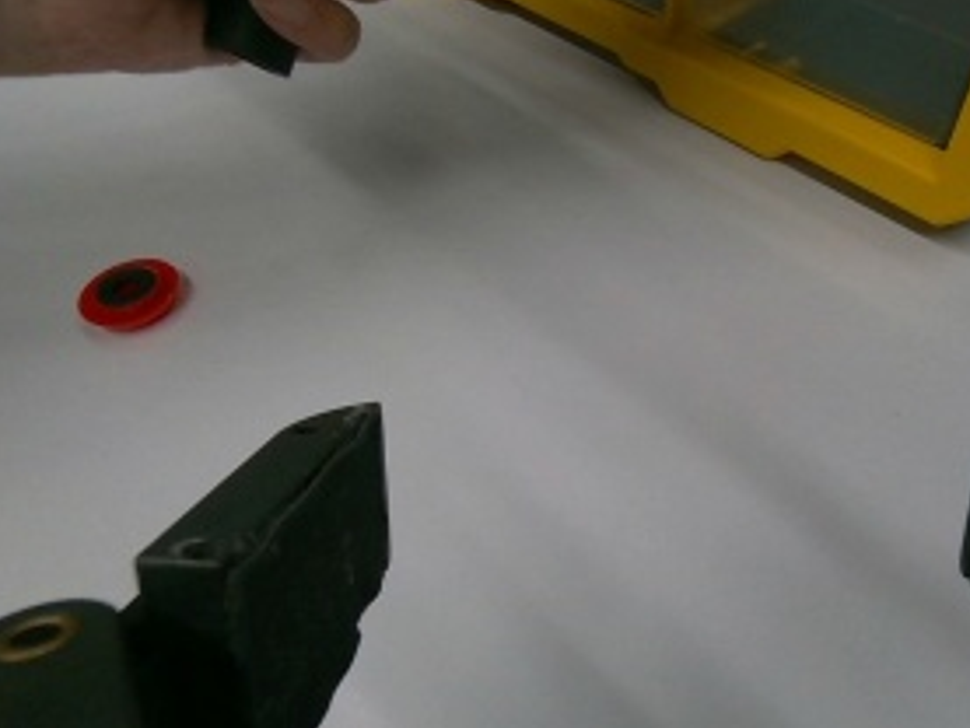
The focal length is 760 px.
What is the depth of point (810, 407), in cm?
20.8
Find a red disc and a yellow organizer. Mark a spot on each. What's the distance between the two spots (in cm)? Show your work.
Red disc: pixel (131, 295), depth ≈ 23.4 cm
Yellow organizer: pixel (905, 75), depth ≈ 23.3 cm
Offset in the image plane ≈ 24.9 cm
Depth offset = 23.4 - 23.3 = 0.1 cm
Straight-line distance = √(offset in the image plane² + depth offset²) = √(24.9² + 0.1²) = 24.9 cm
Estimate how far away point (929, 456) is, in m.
0.198
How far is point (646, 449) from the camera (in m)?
0.201
